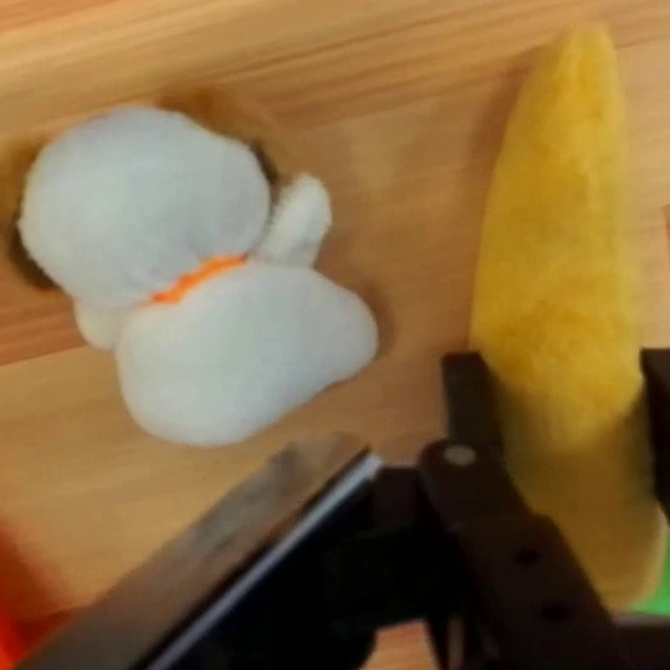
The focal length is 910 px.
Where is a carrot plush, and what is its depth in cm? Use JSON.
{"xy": [561, 211], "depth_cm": 15.5}
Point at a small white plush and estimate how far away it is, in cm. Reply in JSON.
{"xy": [233, 342], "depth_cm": 15.3}
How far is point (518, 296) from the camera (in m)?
0.160
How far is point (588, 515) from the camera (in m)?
0.157
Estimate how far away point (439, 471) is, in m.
0.128
